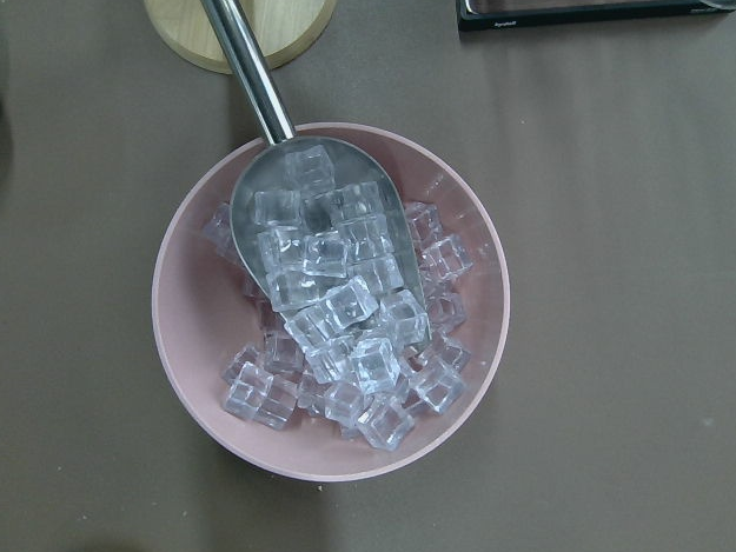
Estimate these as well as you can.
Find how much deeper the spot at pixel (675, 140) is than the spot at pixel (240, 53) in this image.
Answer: approx. 4.8 inches
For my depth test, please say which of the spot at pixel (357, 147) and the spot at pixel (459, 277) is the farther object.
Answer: the spot at pixel (459, 277)
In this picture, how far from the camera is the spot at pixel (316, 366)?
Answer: approx. 12.4 inches
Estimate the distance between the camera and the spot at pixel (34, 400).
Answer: approx. 15.6 inches
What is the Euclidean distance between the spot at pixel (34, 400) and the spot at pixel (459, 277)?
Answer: approx. 12.6 inches
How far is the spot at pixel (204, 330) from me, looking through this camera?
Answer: approx. 13.5 inches
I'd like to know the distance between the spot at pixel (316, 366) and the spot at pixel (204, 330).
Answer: approx. 3.2 inches
